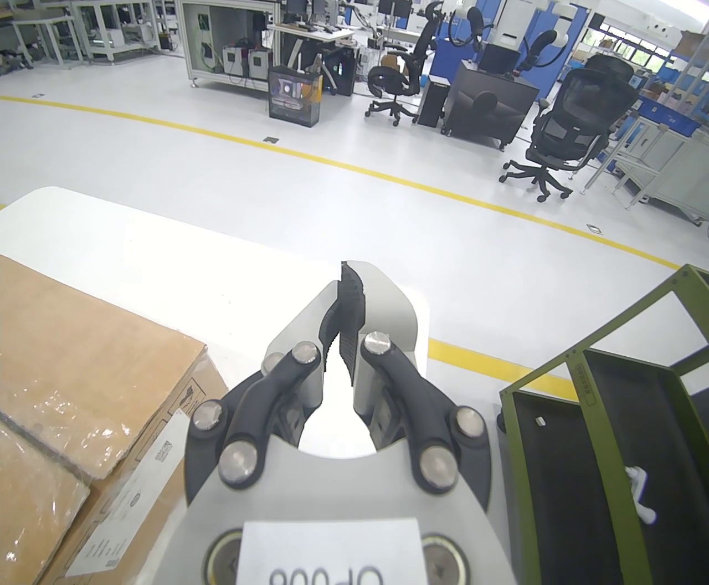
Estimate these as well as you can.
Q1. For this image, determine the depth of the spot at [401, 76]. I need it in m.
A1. 2.86

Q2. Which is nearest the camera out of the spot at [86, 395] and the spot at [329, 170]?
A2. spot at [86, 395]

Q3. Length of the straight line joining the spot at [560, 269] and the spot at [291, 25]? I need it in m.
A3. 3.16

